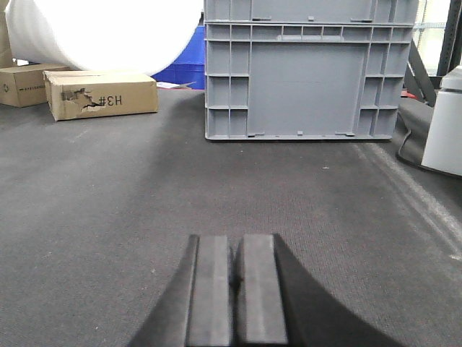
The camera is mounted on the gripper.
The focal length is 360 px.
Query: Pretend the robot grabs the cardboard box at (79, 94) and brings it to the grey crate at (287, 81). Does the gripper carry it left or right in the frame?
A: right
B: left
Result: A
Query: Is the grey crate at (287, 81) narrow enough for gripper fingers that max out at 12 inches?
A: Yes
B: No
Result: A
